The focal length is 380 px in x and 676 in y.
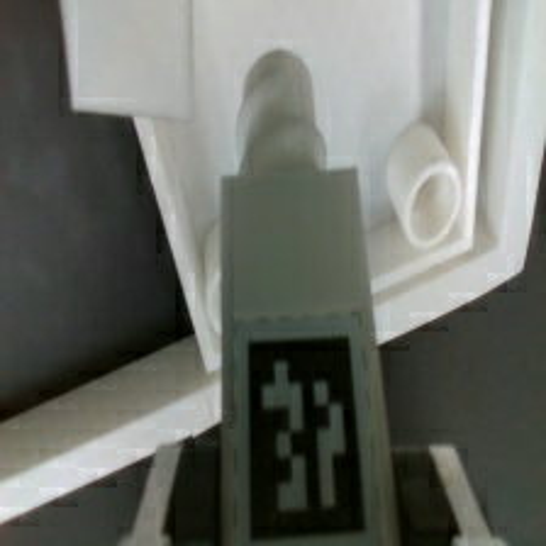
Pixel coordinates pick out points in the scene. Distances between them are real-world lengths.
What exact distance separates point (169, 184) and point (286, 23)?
7.4 centimetres

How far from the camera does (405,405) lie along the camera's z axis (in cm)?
32.6

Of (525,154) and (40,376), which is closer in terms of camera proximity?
(525,154)

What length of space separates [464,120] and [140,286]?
7.69 inches

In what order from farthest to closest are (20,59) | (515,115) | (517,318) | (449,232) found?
1. (517,318)
2. (449,232)
3. (515,115)
4. (20,59)

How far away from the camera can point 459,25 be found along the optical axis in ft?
0.675

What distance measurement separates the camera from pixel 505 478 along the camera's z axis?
39.7cm

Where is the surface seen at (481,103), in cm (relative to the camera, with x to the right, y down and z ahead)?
(10.7, -4.8, 20.2)

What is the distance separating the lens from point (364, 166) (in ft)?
0.759

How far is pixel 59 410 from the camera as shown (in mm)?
249

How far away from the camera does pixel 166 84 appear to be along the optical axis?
0.341 feet

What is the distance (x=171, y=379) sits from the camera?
24.5 cm

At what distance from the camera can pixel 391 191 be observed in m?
0.232

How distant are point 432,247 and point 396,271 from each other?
23 millimetres

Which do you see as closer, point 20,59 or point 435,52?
point 20,59

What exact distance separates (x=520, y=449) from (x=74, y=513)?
407mm

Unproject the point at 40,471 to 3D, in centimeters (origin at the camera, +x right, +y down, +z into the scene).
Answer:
(-14.5, 7.0, 23.6)

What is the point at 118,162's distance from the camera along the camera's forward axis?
20.8 cm

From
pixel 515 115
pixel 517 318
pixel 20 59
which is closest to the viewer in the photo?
pixel 20 59

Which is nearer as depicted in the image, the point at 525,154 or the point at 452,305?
the point at 525,154

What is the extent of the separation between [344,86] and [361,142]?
2.4cm

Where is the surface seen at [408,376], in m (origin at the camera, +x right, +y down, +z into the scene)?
(0.106, 0.049, 0.312)

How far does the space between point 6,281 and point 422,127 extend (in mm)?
245
